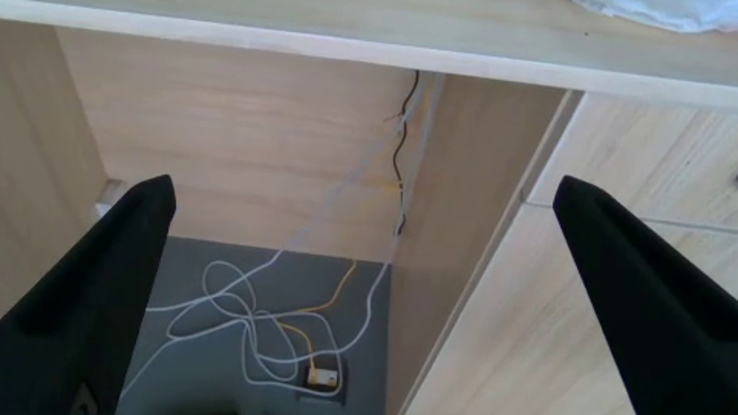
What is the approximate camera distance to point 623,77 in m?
0.379

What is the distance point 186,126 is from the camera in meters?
1.056

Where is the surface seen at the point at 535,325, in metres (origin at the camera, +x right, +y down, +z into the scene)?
(0.205, 0.147, 0.649)

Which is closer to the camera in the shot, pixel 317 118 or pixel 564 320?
pixel 564 320

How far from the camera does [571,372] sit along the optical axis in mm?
744

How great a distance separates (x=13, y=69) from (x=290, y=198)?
0.599 m

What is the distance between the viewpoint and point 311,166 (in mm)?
1115

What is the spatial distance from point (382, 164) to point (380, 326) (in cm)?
40.9

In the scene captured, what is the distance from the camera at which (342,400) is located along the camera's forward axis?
3.741 ft

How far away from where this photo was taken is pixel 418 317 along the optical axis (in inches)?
35.31

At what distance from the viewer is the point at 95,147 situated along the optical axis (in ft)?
3.596

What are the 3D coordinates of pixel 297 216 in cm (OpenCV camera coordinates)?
(-17.3, 2.4, 124.5)

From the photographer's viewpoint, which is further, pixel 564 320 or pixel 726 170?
pixel 564 320

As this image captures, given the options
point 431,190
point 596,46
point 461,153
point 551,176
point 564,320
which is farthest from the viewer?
point 431,190

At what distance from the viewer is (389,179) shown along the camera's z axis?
1121mm

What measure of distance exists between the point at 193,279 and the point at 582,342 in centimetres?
93.1

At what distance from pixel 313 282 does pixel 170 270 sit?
0.368m

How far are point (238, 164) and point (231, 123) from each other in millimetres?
116

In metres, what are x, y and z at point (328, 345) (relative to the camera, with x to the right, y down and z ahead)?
(-0.095, 0.326, 1.203)

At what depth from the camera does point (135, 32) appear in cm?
36.7

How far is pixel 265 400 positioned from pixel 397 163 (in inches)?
23.43

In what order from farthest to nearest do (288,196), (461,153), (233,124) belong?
1. (288,196)
2. (233,124)
3. (461,153)

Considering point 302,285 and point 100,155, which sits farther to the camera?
point 302,285
